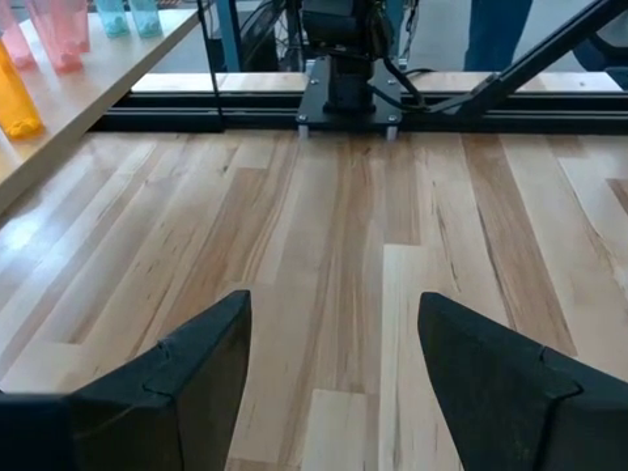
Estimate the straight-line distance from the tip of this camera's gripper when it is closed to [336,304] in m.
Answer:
0.235

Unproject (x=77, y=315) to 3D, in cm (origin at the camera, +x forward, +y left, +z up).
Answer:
(34.5, 19.6, -6.7)

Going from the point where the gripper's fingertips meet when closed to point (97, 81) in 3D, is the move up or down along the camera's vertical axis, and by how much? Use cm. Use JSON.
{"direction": "up", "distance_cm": 13.9}

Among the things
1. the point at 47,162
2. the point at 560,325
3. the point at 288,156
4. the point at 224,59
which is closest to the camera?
the point at 47,162

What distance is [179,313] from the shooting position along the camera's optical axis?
1.123ft

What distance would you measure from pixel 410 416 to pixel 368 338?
0.064 meters

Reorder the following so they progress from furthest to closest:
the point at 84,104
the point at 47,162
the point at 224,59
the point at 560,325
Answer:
1. the point at 224,59
2. the point at 560,325
3. the point at 84,104
4. the point at 47,162

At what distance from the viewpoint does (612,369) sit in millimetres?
287

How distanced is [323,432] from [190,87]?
0.543 meters

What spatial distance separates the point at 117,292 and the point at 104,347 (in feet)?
0.183

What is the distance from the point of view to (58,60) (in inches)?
13.06

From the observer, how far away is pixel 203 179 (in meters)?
0.485

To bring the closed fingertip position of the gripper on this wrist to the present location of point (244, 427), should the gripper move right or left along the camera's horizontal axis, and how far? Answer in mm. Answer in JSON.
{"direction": "left", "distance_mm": 53}

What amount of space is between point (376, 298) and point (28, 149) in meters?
0.262

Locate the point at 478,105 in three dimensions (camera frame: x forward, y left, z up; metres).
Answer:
(0.507, -0.195, 0.155)

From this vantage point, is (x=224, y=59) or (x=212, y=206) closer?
(x=212, y=206)

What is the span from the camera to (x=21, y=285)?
1.224 ft

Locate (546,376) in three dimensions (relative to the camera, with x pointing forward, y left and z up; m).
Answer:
(0.065, -0.035, -0.021)

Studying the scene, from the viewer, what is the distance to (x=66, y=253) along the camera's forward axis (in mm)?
402

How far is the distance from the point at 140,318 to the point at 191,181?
194 millimetres

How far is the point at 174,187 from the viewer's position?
0.475 m

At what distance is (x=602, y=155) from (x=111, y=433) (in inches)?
22.29

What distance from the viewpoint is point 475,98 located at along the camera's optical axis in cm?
50.3

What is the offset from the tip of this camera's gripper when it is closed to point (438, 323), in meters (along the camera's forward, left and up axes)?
(-0.016, -0.020, 0.001)

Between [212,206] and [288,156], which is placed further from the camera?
[288,156]

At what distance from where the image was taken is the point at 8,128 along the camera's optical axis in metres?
0.258

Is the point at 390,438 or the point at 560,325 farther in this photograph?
the point at 560,325
